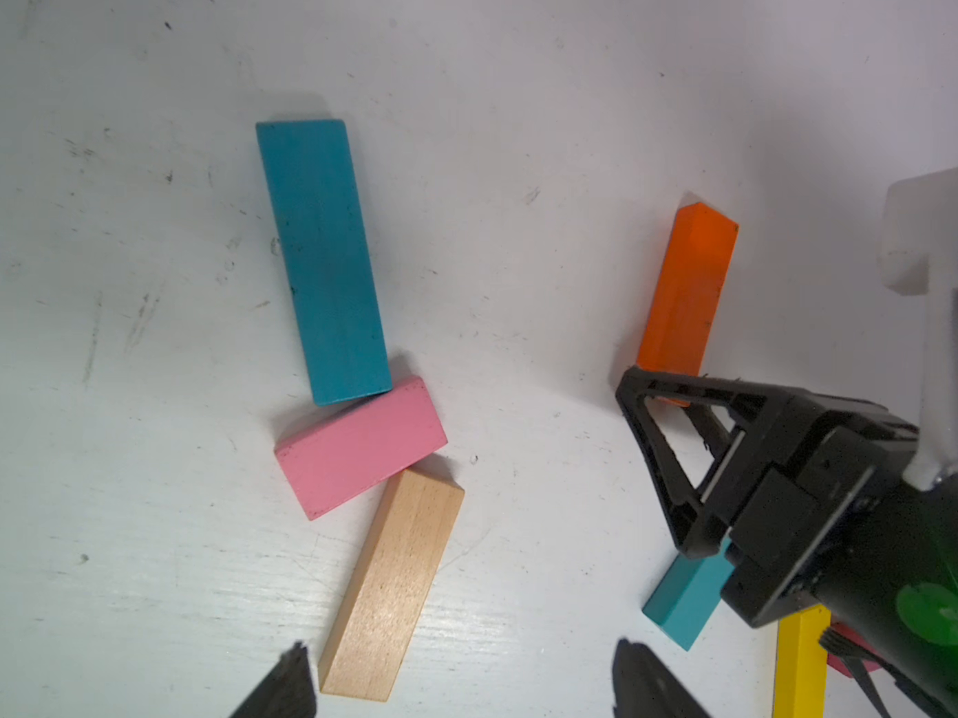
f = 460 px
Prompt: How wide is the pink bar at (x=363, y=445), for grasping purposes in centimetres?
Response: 2.8 cm

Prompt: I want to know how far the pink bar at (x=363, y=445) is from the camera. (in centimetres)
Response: 17.3 cm

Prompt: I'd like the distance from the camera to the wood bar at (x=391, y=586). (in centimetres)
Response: 18.5 cm

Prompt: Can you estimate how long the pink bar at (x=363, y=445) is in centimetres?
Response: 5.8 cm

